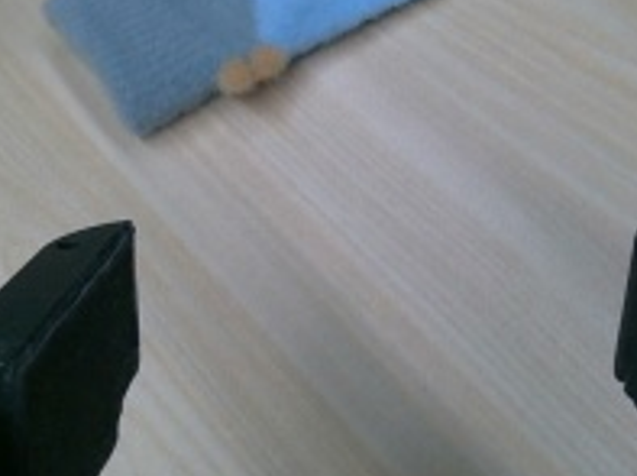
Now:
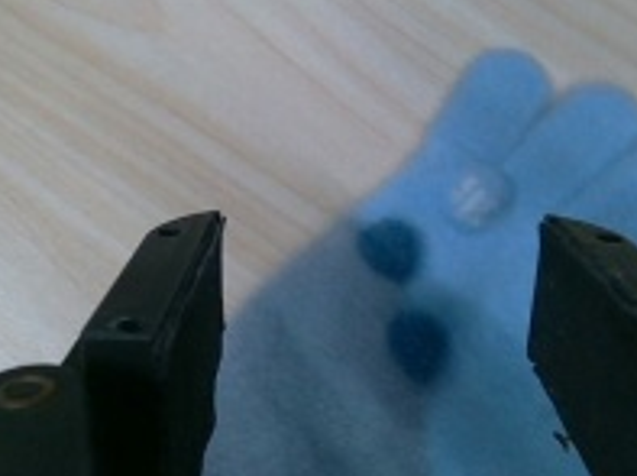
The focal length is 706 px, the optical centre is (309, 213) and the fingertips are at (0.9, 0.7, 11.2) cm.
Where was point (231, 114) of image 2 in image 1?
out of view
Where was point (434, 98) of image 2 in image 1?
out of view
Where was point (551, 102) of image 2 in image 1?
out of view
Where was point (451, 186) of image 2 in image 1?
out of view
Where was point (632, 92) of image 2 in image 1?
out of view
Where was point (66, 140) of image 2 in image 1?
[614, 156]
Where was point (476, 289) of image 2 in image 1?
out of view
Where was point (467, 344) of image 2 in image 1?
out of view
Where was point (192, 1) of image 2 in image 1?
out of view
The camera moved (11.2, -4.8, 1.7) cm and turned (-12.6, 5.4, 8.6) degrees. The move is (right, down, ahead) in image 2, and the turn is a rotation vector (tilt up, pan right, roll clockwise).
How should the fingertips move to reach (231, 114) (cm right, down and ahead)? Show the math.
In image 1: out of view, so can't triangulate
Depth ≈ 16.1 cm
Right of the camera = (x - centre x) · depth / focal length = (231 - 309) · 16.1 / 706 = -1.8 cm
Down from the camera = (y - centre y) · depth / focal length = (114 - 213) · 16.1 / 706 = -2.3 cm
Offset = (right, down, depth) - fingertips = (-1.8, -2.3, 16.1) - (0.9, 0.7, 11.2) = (-2.7, -3.0, 4.9) cm
Would the fingertips close on that exact spot? no
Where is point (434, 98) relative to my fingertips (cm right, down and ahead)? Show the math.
In image 1: out of view, so can't triangulate
Depth ≈ 15.8 cm
Right of the camera = (x - centre x) · depth / focal length = (434 - 309) · 15.8 / 706 = 2.8 cm
Down from the camera = (y - centre y) · depth / focal length = (98 - 213) · 15.8 / 706 = -2.6 cm
Offset = (right, down, depth) - fingertips = (2.8, -2.6, 15.8) - (0.9, 0.7, 11.2) = (1.9, -3.3, 4.6) cm
Would the fingertips close on that exact spot? no
